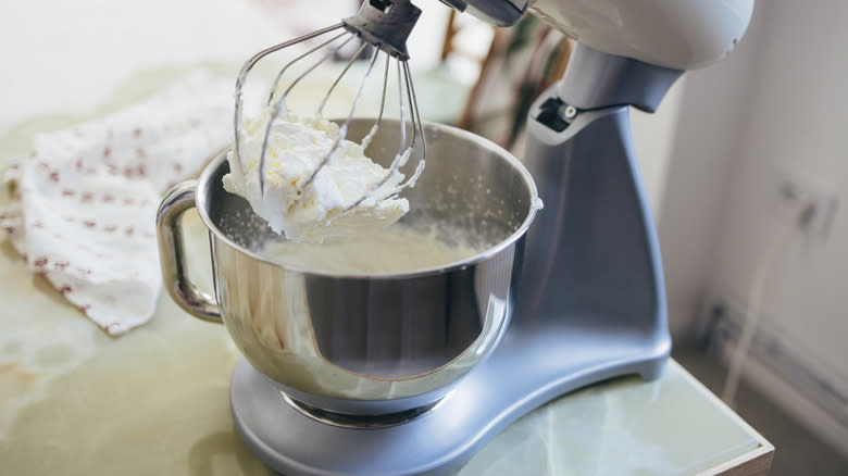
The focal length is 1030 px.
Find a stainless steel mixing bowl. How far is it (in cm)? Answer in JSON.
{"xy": [365, 309], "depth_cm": 63.7}
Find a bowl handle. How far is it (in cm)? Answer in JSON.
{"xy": [177, 254], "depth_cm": 76.1}
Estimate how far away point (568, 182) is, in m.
0.787
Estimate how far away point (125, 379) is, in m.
0.814
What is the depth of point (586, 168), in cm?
78.3
